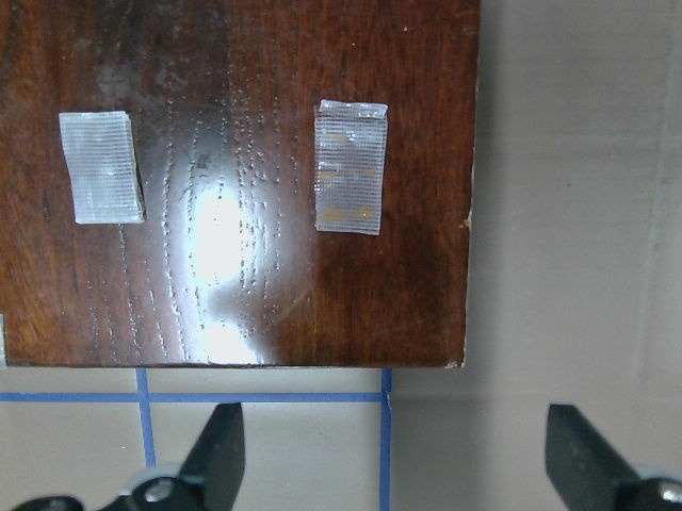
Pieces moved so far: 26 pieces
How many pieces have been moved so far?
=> 26 pieces
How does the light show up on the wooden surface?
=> As a bright, glaring reflection
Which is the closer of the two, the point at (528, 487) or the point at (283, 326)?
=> The point at (283, 326).
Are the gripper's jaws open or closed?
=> The jaws are wide open with nothing between them.
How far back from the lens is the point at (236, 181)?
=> 0.234 m.
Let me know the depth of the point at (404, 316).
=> 0.246 m.
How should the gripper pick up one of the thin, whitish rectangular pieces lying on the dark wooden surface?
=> Close the fingers gently on its opposite edges, keeping them low without scraping the wood.
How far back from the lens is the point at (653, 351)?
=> 0.465 m.
